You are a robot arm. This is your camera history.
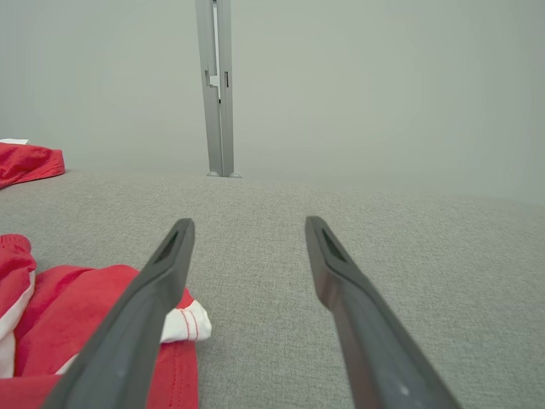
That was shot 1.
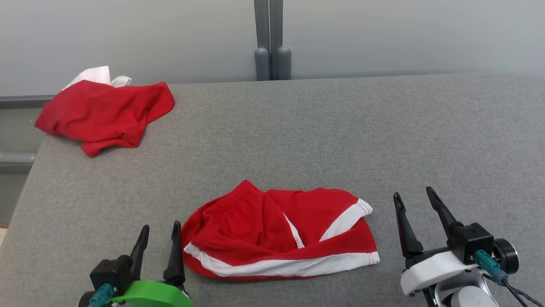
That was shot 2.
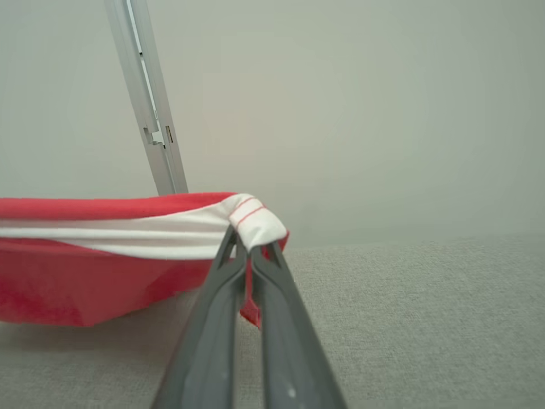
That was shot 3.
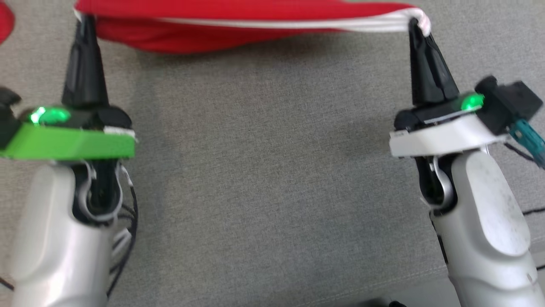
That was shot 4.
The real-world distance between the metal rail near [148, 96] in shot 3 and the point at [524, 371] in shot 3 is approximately 25.5 inches.
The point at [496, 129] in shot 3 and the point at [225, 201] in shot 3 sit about 26.6 inches from each other.
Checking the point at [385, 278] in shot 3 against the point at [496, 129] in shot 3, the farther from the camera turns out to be the point at [496, 129] in shot 3.
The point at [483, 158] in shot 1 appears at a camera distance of 28.1 inches.
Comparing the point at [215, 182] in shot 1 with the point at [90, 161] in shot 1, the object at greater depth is the point at [90, 161] in shot 1.
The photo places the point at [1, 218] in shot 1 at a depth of 12.5 inches.
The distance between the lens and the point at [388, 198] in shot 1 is 16.6 inches.
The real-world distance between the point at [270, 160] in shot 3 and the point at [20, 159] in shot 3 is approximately 23.8 inches.
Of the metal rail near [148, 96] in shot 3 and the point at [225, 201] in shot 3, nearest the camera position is the point at [225, 201] in shot 3.
